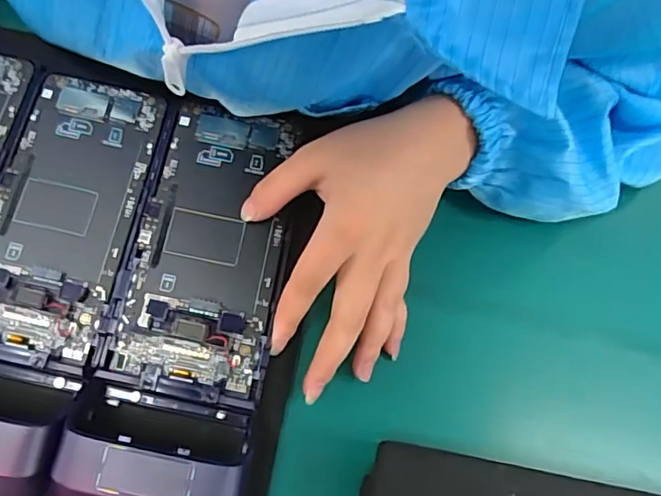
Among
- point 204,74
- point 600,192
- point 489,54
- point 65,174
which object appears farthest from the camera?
point 600,192

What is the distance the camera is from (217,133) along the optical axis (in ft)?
0.991

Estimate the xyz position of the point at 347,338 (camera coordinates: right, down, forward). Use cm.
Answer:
(0.7, 4.4, 27.2)

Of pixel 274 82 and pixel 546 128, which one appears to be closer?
pixel 274 82

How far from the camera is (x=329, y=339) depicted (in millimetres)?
274

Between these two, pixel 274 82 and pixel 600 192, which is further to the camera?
pixel 600 192

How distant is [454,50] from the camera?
19.7cm

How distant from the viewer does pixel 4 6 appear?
0.328 metres

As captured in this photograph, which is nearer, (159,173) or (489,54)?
(489,54)

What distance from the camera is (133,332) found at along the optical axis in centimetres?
26.3

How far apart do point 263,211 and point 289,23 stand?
0.107m

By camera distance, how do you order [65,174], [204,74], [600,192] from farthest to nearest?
[600,192] → [65,174] → [204,74]

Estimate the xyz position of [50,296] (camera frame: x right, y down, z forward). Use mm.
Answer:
(-140, 24, 258)

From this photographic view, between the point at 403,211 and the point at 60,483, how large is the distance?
19.5 centimetres

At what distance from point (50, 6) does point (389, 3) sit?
0.182 meters

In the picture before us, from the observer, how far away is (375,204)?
265mm

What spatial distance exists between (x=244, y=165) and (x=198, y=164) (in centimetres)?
2.5

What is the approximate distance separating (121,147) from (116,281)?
77 mm

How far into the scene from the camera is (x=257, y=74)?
257 mm

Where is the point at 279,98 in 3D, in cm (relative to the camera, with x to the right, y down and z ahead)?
(-2.6, -7.3, 26.8)

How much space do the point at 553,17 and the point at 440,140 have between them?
0.099 m

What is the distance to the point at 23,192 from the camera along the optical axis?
27.5 centimetres

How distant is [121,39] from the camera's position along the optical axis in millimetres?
257
